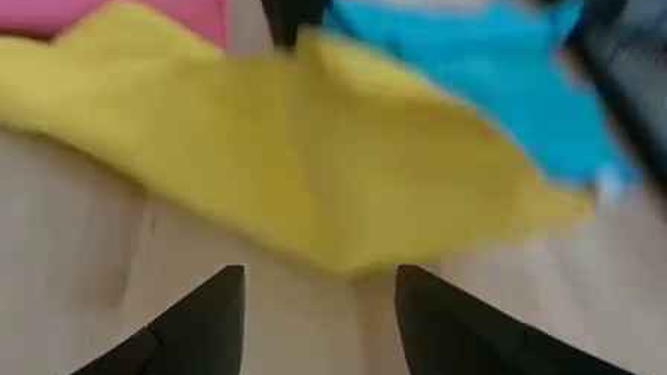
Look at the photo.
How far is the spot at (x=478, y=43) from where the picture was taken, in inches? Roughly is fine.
16 inches.
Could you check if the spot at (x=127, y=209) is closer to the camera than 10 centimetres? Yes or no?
No.
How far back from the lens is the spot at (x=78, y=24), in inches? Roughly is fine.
10 inches.
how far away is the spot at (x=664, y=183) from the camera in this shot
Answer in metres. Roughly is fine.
0.41 metres.
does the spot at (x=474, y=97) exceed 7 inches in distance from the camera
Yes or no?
Yes.
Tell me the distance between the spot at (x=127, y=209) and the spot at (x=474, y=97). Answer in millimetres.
255 millimetres.
